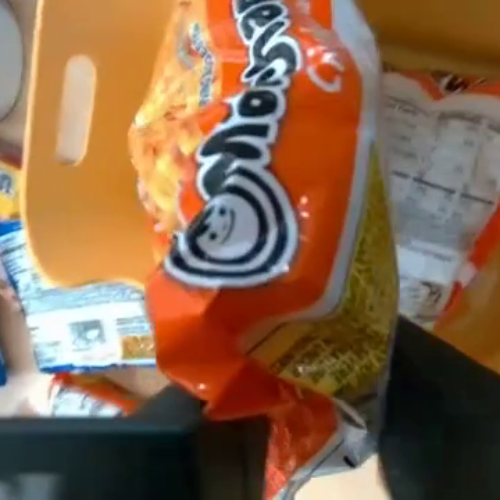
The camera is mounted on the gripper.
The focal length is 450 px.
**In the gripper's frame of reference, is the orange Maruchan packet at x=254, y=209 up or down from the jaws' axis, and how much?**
4.0 cm up.

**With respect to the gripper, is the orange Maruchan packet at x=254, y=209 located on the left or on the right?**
Left.

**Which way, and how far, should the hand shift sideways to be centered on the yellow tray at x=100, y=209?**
9.1 cm left.

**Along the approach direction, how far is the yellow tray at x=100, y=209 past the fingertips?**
Approx. 11.2 cm.

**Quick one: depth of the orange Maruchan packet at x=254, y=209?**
Approx. 6.0 cm.

